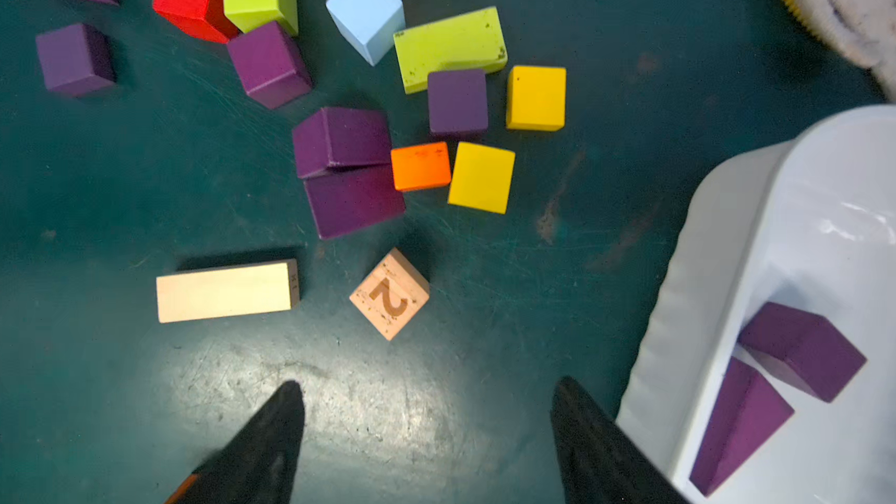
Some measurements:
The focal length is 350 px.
If horizontal pixel positions are counted from the image's right edge, is the purple wedge located at [739, 423]'s value smaller or larger than the gripper's?
A) smaller
B) larger
Answer:
A
If the photo is rotated 180 degrees, on which side of the purple wedge located at [739, 423] does the numbered wooden cube located at [390, 295] appear, left or right?
A) left
B) right
Answer:
B
If a sheet were pulled sideways across the picture so it covered the numbered wooden cube located at [390, 295] before the purple block located at [802, 350], which side would it come from, right or left?
A) right
B) left
Answer:
B
